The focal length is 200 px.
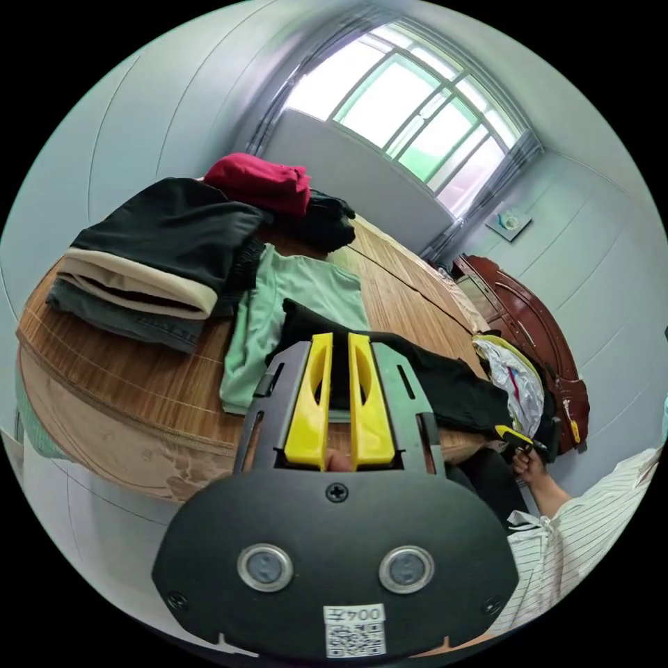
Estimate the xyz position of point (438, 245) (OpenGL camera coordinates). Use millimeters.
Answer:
(1565, 1454, -2568)

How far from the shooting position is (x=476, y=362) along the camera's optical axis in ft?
3.327

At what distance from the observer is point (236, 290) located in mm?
298

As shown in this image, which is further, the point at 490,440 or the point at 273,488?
the point at 490,440

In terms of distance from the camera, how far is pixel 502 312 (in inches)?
64.35

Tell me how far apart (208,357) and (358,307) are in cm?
40.5

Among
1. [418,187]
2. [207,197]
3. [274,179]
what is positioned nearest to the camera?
[207,197]

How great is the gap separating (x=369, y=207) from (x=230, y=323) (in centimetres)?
259.8

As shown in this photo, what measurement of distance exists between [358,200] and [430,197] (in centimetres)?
104.3

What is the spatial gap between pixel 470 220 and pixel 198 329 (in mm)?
3540

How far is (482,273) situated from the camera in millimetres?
2069

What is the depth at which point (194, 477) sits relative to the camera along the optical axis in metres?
0.176

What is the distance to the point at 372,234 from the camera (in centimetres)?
138.5

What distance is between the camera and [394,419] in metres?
0.072

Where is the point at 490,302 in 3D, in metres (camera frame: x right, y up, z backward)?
(1.749, 0.429, -1.784)

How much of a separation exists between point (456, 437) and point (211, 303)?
25.32 inches

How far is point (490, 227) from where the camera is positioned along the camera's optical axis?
207.7 cm

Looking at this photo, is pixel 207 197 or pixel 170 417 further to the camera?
pixel 207 197

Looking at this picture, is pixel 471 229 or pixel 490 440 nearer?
pixel 490 440

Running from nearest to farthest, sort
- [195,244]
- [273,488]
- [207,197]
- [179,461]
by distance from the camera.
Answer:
[273,488] < [179,461] < [195,244] < [207,197]

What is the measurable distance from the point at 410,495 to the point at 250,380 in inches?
9.75

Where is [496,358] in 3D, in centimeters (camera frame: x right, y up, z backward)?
(102.9, -11.6, -100.6)

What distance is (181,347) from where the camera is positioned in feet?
0.720
